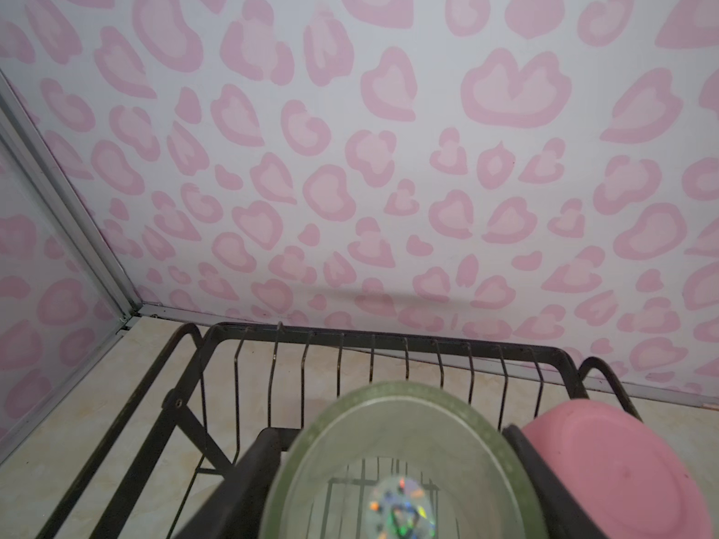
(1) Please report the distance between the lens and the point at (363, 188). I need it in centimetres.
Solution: Approximately 38.8 cm.
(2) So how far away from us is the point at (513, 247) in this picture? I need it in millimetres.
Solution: Approximately 385 mm.
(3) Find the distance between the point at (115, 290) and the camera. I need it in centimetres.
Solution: Approximately 58.4 cm.
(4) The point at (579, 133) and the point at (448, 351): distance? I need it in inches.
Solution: Approximately 10.0 in.
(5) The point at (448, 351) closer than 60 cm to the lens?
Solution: Yes.
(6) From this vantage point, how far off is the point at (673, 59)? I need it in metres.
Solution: Approximately 0.249 m.
